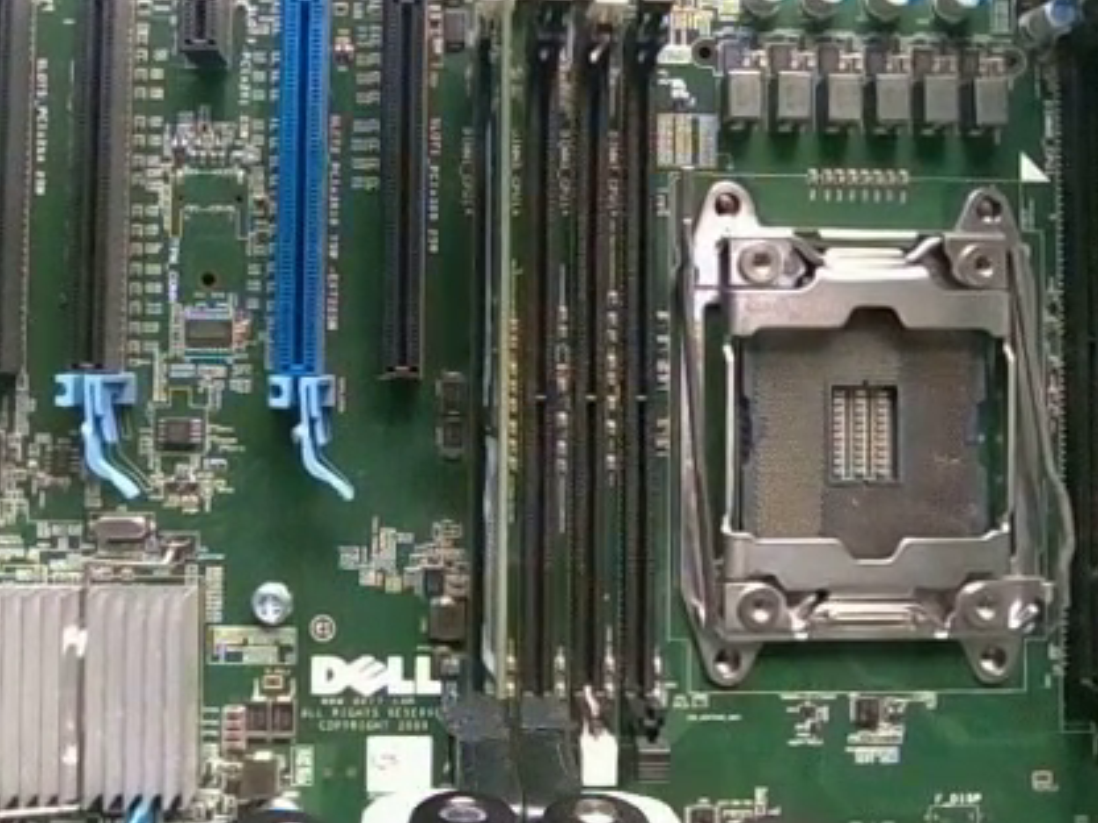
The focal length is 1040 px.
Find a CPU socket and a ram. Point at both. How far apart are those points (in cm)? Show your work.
CPU socket: at (869, 428), depth ≈ 21.8 cm
Ram: at (508, 349), depth ≈ 21.2 cm
Difference in the image plane ≈ 7.8 cm
Depth difference = 21.8 - 21.2 = 0.6 cm
Total distance = sqrt(difference in the image plane^2 + depth difference^2) = sqrt(7.8^2 + 0.6^2) = 7.8 cm
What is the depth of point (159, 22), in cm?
21.9
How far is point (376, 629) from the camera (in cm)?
21.4
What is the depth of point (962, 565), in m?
0.214
